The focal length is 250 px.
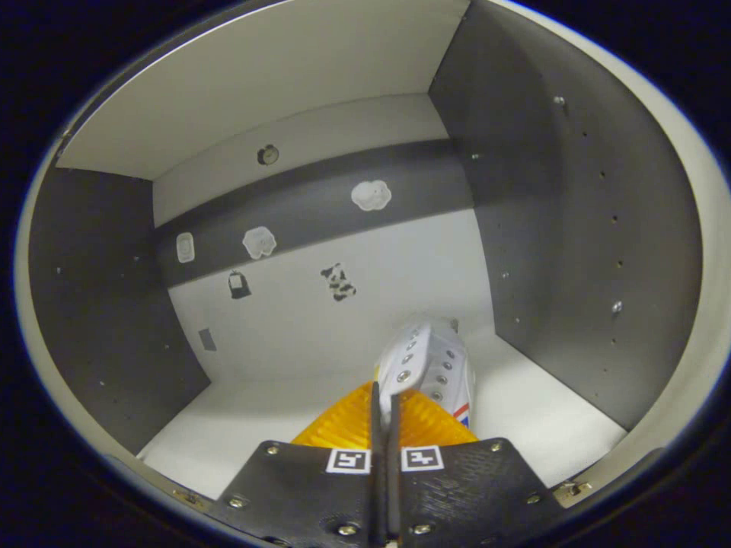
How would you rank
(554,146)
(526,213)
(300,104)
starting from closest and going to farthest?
(554,146) < (526,213) < (300,104)

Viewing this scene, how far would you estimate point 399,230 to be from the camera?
0.328 m

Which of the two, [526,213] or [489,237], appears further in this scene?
[489,237]

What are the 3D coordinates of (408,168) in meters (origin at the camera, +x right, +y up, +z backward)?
(0.059, 0.171, -0.314)

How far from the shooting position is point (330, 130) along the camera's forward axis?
306 mm

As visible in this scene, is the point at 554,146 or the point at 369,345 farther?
the point at 369,345

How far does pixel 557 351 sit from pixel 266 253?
39.2cm

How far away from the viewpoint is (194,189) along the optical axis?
314mm

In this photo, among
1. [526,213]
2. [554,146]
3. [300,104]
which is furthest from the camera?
[300,104]

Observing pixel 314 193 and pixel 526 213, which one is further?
pixel 314 193

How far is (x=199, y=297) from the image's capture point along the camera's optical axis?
0.344m

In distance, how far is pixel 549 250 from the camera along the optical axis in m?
0.173

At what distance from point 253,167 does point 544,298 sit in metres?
0.427

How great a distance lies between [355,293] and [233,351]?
0.817 feet

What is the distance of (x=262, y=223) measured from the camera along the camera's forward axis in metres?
0.328

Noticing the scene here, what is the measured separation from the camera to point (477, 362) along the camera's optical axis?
28.4cm

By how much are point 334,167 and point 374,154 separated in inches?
2.39

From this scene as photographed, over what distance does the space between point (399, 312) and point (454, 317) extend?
0.275 feet

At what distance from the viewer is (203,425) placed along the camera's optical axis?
0.770 feet

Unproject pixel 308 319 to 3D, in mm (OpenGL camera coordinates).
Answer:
(-85, -76, -351)

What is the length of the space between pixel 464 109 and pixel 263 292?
1.313 ft

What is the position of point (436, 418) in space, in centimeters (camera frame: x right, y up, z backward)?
(3.2, -7.7, -9.2)

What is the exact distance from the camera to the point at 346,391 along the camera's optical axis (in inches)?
11.99
